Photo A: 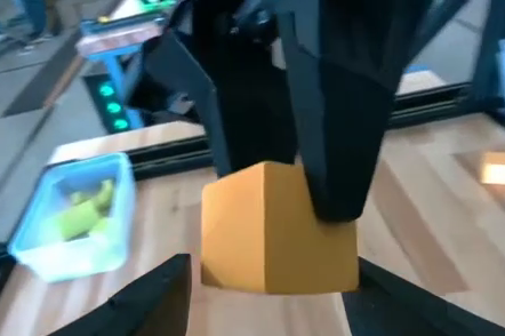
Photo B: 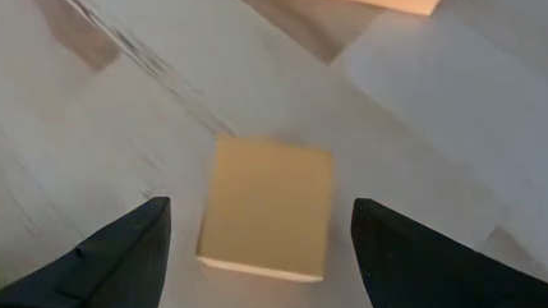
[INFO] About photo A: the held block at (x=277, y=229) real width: 4.1 centimetres.
